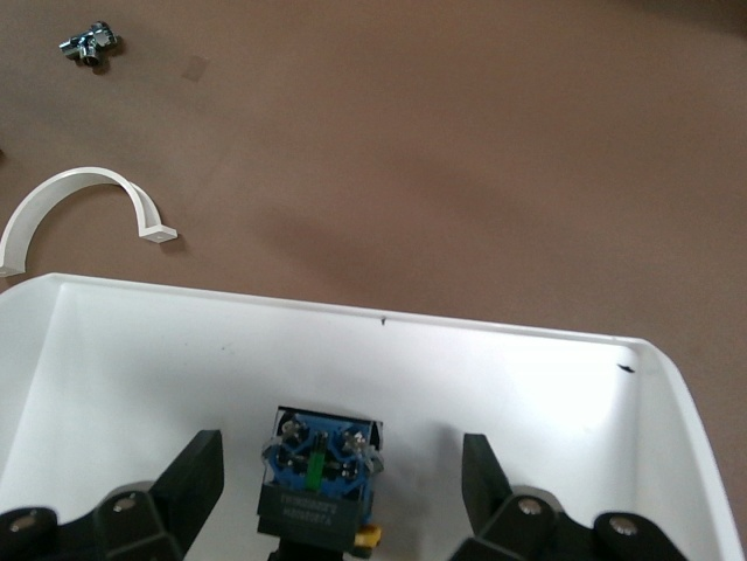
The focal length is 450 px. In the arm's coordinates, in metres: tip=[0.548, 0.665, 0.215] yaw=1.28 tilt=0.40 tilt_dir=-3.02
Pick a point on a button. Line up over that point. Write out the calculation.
Button: pixel (340, 479)
Going straight down, the gripper lands at: (346, 446)
Error right in the image ≈ 0.003 m
Error up in the image ≈ -0.009 m
Image right, in the arm's axes = (cos(yaw), sin(yaw)) = (cos(1.28), sin(1.28)) = (0.287, 0.958)
Image up, in the arm's axes = (-sin(yaw), cos(yaw)) = (-0.958, 0.287)
Move = error right × image right + error up × image up = 0.003 × (0.287, 0.958) + (-0.009) × (-0.958, 0.287) = (0.009, 0.000) m
New position = tip + move = (0.548, 0.665) + (0.009, 0.000) = (0.557, 0.665) m
Distance to move = √(0.009² + 0.000²) = 0.009 m
Lined up before the move (within 0.02 m)? 0.009 < 0.02, so yes
